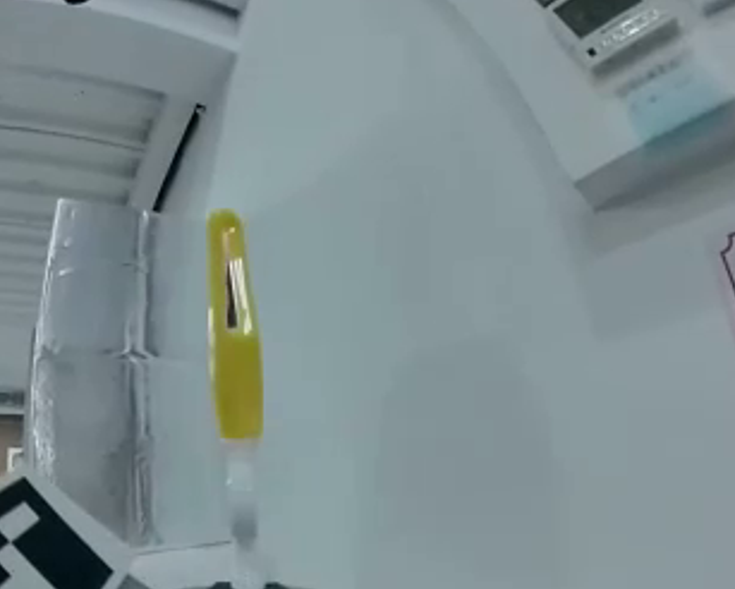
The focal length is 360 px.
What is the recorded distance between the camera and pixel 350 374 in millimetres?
463

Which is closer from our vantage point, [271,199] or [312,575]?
[312,575]

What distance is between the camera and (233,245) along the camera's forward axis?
0.128 m

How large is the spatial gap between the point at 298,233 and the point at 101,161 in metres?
1.579

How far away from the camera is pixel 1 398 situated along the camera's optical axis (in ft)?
10.634

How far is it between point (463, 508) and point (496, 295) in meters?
0.204

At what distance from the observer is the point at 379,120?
0.542 meters

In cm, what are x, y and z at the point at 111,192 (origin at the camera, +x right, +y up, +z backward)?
(-132.6, 64.8, -169.7)

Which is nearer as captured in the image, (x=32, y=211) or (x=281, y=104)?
(x=281, y=104)

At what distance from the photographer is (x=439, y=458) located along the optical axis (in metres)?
0.350

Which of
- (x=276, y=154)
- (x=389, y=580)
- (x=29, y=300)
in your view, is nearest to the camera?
(x=389, y=580)

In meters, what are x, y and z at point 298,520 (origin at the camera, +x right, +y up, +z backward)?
(-0.086, -0.325, -0.449)

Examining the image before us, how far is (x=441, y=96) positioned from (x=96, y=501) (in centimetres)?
74.1

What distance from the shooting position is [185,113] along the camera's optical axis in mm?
1279

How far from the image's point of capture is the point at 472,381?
13.92 inches

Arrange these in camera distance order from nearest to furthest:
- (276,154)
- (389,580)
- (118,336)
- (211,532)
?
(389,580) < (211,532) < (118,336) < (276,154)

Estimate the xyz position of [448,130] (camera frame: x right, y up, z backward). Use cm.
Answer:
(10.0, 19.4, -45.0)

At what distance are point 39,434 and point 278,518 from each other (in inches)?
16.24

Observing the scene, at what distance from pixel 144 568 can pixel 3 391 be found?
571.1cm

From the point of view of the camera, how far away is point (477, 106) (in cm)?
42.7

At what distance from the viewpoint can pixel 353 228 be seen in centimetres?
52.9

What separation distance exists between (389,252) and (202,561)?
52.1 cm
